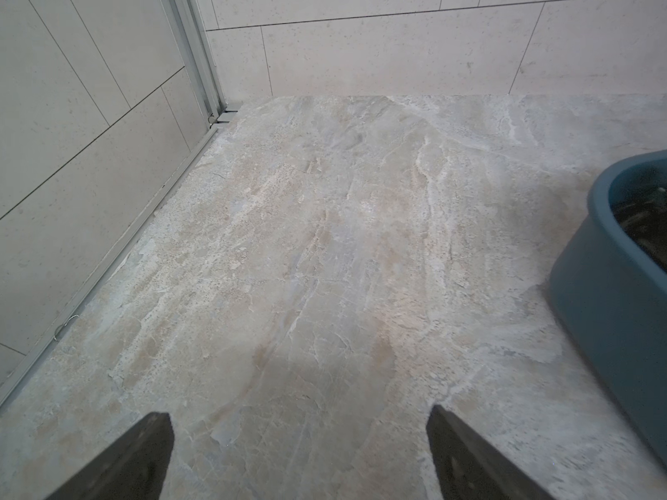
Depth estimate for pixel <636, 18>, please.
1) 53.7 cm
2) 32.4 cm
2
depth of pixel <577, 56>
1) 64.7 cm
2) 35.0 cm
2
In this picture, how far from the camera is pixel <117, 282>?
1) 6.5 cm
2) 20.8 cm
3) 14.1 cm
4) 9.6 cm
2
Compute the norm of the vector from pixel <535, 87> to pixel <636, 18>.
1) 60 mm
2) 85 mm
2
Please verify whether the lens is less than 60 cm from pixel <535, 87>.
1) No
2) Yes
2
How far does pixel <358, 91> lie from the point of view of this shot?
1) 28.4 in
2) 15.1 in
2
